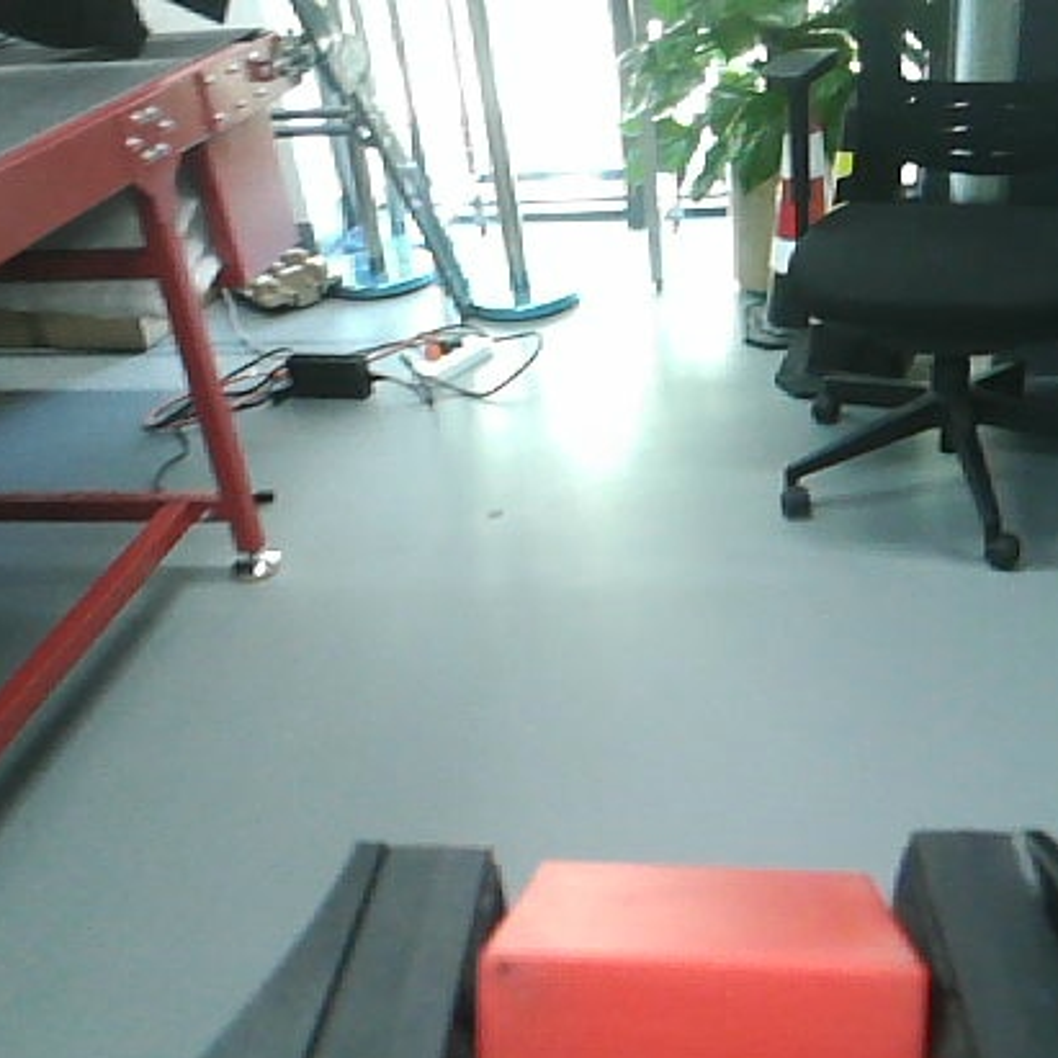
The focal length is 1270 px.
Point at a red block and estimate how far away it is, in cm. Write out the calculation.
Location: (704, 1030)
Edges: (480, 1048), (922, 1048)
Size in pixels = 922 - 480 = 442 px
Actual size ≈ 3.1 cm
Depth = focal length × actual size / size in pixels = 1270 × 3.1 / 442 = 8.9 cm
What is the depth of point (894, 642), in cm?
183.2
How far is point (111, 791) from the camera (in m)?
1.684
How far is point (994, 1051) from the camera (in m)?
0.084
